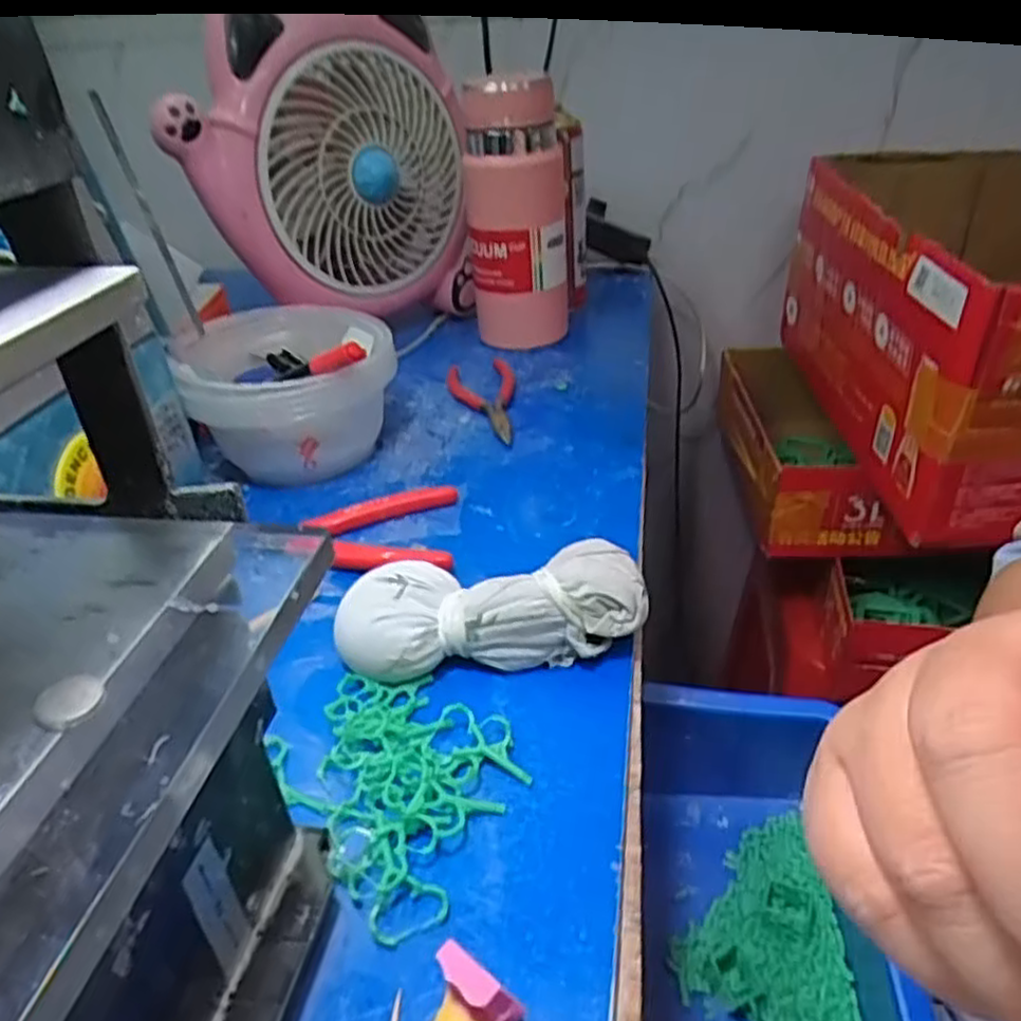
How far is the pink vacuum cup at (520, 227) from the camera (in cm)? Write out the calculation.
Edge pixels: (512, 74), (520, 350)
Physical span ≈ 21.9 cm
Span in the image = √((520 − 512)² + (350 − 74)²) = 276 px
Focal length ≈ 780 px
Depth = focal length × physical span / span in the image = 780 × 21.9 / 276 = 61.9 cm
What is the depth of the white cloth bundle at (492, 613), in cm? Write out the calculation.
Edge pixels: (332, 632), (647, 594)
Physical span ≈ 14.5 cm
Span in the image = √((647 − 332)² + (632 − 594)²) = 317 px
Depth = focal length × physical span / span in the image = 780 × 14.5 / 317 = 35.7 cm
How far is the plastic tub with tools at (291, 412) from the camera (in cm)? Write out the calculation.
Edge pixels: (167, 363), (397, 363)
Physical span ≈ 15.0 cm
Span in the image = 397 − 167 = 230 px
Depth = focal length × physical span / span in the image = 780 × 15.0 / 230 = 50.9 cm
